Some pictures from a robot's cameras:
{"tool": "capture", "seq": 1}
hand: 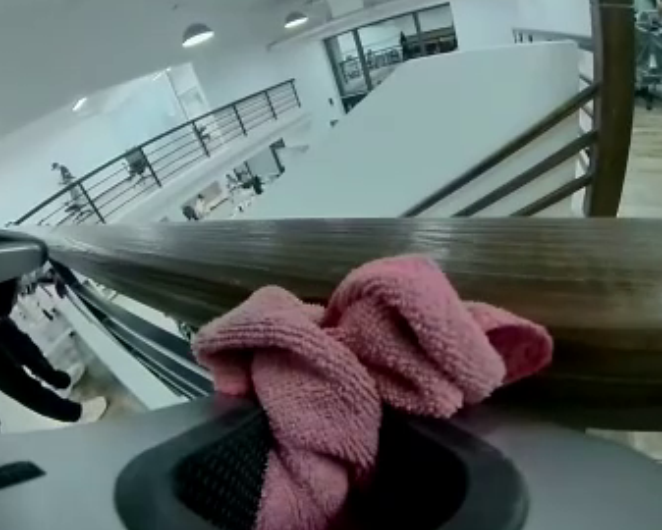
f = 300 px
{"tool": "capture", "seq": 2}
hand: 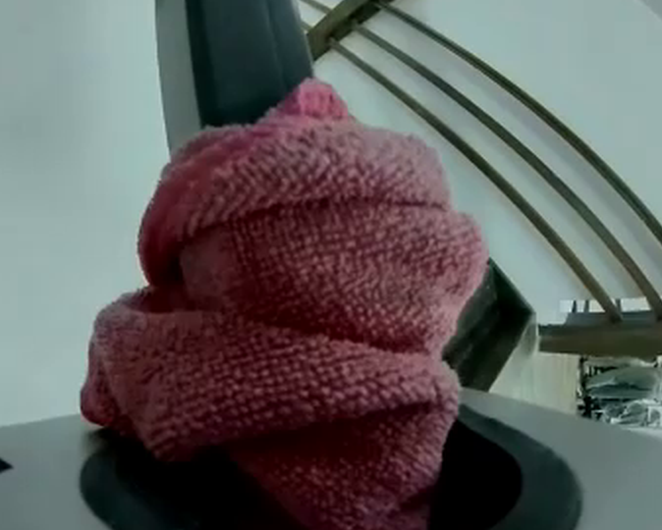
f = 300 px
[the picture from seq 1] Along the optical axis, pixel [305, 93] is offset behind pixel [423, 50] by 6.2 ft.
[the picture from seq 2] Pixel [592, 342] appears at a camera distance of 3.6 ft.
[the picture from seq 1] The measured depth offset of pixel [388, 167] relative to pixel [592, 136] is 2.3 ft.
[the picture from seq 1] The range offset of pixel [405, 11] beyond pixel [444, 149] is 12.6 ft.
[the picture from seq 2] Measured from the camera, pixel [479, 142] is 4.6 ft away.
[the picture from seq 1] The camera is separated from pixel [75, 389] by 5.6 ft.
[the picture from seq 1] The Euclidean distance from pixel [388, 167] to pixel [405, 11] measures 21.2 ft.
